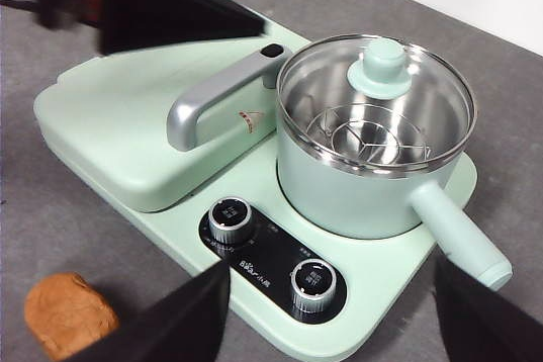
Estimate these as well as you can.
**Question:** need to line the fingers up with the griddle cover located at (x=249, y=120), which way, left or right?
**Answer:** left

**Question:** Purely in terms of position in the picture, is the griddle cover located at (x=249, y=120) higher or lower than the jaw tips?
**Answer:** higher

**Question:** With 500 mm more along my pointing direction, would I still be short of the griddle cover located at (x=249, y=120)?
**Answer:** no

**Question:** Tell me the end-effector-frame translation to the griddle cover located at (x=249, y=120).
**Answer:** left 75 mm / down 40 mm / forward 294 mm

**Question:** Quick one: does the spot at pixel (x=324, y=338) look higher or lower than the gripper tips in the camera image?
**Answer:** lower

